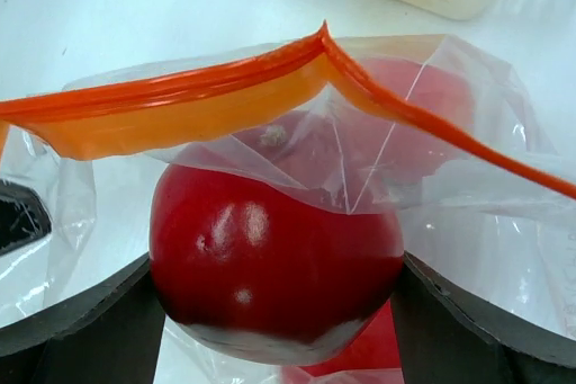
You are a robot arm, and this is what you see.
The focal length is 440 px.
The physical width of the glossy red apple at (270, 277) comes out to 7 centimeters.
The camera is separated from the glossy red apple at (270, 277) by 11 centimeters.
